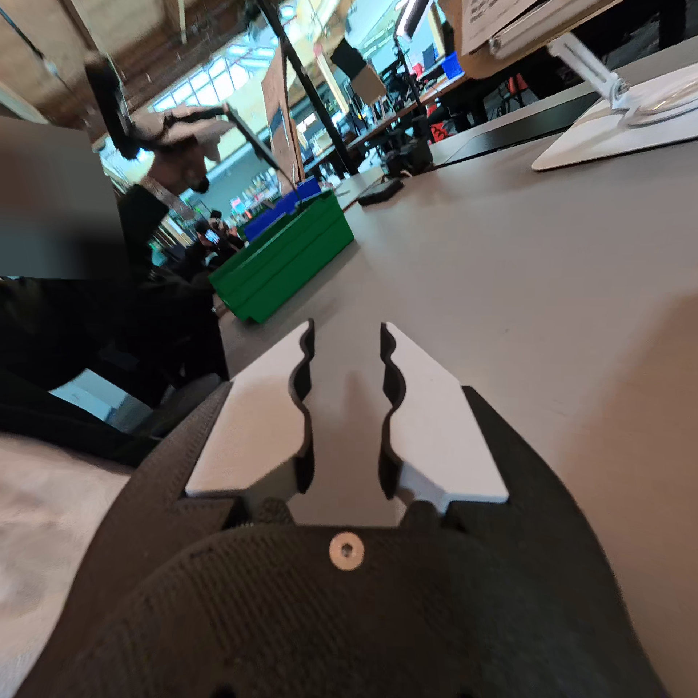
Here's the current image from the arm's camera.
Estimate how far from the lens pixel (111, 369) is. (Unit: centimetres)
93.0 cm

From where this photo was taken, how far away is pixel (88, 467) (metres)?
0.301 m

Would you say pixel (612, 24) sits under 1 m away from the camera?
no

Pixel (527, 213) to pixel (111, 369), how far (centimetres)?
114.8 cm

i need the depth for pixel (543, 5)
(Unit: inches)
9.8 in

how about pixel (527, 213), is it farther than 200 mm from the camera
yes

